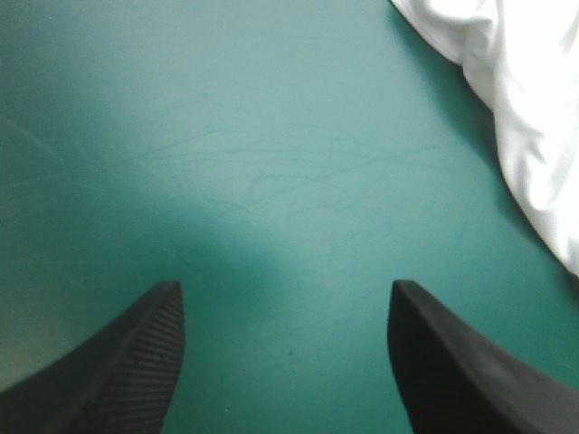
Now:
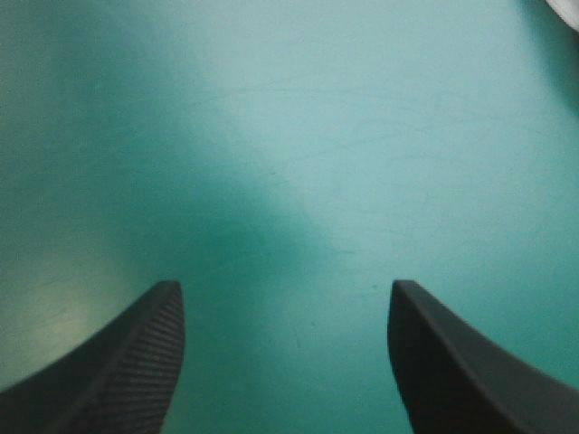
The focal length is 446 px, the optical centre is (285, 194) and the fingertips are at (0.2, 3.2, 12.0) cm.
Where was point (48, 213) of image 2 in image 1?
out of view
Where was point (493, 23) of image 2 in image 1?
[377, 66]
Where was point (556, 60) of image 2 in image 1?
[447, 95]
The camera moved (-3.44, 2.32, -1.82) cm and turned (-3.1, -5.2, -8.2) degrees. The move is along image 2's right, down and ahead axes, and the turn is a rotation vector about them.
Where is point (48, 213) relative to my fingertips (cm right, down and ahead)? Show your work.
Match in image 1: out of view, so can't triangulate
Depth by eye ~ 23.5 cm
Right of the camera = (x - centre x) * depth / focal length = (48 - 285) * 23.5 / 446 = -12.5 cm
Down from the camera = (y - centre y) * depth / focal length = (213 - 194) * 23.5 / 446 = 1.0 cm
From the fingertips = (right, down, depth) - fingertips = (-12.5, 1.0, 23.5) - (0.2, 3.2, 12.0) = (-12.7, -2.2, 11.5) cm
Between the fingers? no
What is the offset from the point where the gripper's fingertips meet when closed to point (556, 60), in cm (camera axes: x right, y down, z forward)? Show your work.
Match in image 1: (447, 95)
Lens distortion: small
With the camera's turn undone = (447, 95) rotated by (3.1, 5.2, 8.2) degrees = (512, 93)
Parallax in x = 512 - 556 = -44 px
Pixels from centre = 512 - 285 = 227 px
Depth = (focal length * move right - pixels from centre * move ahead) / parallax = (446 * (-3.44) - 227 * (-1.82)) / (-44) = (-1534.24 - (-413.14)) / (-44) = -1121.1 / (-44) = 25.5 cm
Right of the camera ~ 15.3 cm
Down from the camera ~ -7.6 cm
From the fingertips = (right, down, depth) - fingertips = (15.3, -7.6, 25.5) - (0.2, 3.2, 12.0) = (15.1, -10.8, 13.5) cm
Between the fingers? no
